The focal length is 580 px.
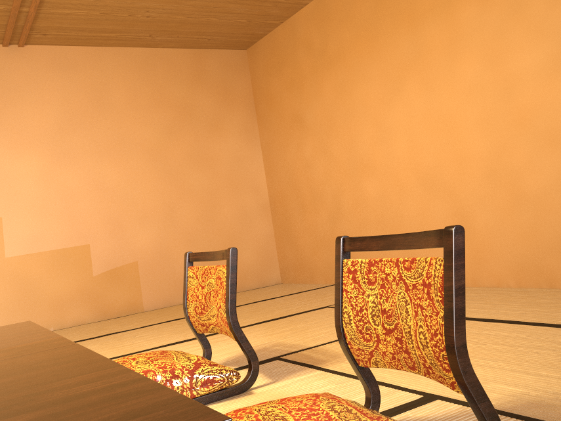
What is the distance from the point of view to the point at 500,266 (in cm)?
375

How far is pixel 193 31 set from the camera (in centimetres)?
537

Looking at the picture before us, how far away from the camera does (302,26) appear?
5.27 metres

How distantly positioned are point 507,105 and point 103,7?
121 inches

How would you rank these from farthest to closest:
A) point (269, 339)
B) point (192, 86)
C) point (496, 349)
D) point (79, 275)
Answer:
point (192, 86), point (79, 275), point (269, 339), point (496, 349)

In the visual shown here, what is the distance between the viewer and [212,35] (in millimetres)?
5560

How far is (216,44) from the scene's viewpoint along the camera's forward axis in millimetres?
5844

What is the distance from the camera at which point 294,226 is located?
5.77 meters

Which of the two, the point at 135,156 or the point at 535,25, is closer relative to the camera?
the point at 535,25

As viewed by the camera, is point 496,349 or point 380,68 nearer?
point 496,349

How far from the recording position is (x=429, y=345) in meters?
1.31

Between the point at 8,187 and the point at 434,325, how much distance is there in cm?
446

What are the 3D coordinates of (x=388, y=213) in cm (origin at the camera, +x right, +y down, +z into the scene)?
(84, 2, 460)

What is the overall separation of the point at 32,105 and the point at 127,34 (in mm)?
1047

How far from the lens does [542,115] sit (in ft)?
11.1

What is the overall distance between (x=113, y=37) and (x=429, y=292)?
4.64 metres

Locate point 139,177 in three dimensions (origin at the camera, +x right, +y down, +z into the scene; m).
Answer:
(-1.33, -0.31, 5.44)

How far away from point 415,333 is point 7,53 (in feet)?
15.6

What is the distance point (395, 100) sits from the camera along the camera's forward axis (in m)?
4.38

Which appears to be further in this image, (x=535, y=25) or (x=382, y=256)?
(x=382, y=256)

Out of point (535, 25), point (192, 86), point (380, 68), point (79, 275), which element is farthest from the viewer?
point (192, 86)

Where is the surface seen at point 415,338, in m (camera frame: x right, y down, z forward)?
(0.31, 0.30, 1.36)

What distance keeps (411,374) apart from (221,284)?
787 millimetres
